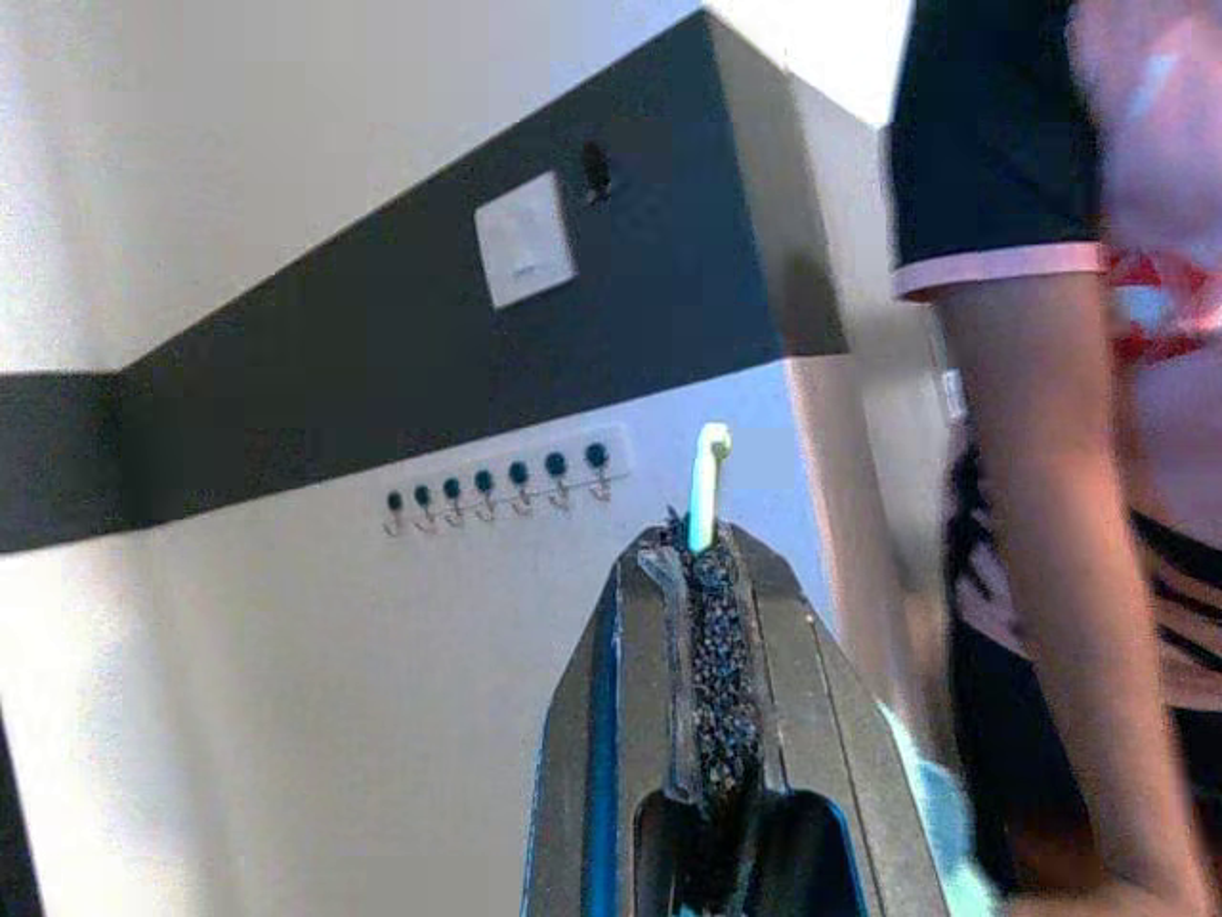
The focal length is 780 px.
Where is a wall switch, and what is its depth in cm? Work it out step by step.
Location: (526, 237)
Opposite edges: (512, 190), (536, 294)
Apparent size = sqrt((536 - 512)^2 + (294 - 190)^2) = 107 px
Real size: about 7.9 cm
Depth = focal length * real size / apparent size = 780 * 7.9 / 107 = 57.6 cm
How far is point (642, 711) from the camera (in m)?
0.073
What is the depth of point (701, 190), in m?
0.481
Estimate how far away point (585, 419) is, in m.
0.550
